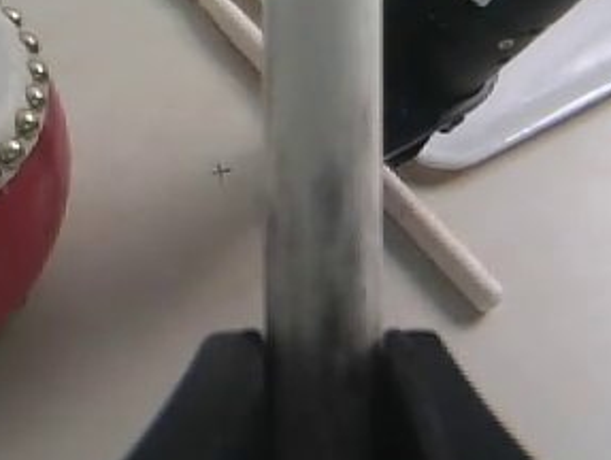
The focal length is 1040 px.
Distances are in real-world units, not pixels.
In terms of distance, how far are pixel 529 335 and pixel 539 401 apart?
1.16 inches

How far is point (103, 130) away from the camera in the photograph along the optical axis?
1.510 feet

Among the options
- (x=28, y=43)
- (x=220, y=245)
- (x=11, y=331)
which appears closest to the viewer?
(x=28, y=43)

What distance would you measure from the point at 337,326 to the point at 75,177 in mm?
353

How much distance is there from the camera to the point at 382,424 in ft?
0.36

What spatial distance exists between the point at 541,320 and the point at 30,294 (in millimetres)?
210

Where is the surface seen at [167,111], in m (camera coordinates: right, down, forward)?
(-0.063, -0.054, 0.474)

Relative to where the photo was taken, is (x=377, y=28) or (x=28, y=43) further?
(x=28, y=43)

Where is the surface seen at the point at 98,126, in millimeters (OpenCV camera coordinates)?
(-91, -46, 462)

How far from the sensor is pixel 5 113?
324 mm

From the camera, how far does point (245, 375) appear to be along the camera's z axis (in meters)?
0.10

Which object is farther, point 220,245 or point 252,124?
point 252,124

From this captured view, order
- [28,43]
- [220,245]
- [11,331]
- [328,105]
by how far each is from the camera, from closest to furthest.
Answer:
[328,105], [28,43], [11,331], [220,245]

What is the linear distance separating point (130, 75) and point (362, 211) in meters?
0.39

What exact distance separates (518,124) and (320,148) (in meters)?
0.42

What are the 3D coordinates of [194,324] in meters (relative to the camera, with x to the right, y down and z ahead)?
(-0.043, 0.037, 0.414)

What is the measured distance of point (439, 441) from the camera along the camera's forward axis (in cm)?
9.2

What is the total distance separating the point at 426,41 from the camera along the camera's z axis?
35.1 centimetres

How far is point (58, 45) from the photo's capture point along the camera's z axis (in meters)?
0.48

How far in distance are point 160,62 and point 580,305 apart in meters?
0.22

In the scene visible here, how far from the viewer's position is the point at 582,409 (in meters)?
0.43

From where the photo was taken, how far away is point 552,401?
0.43 m
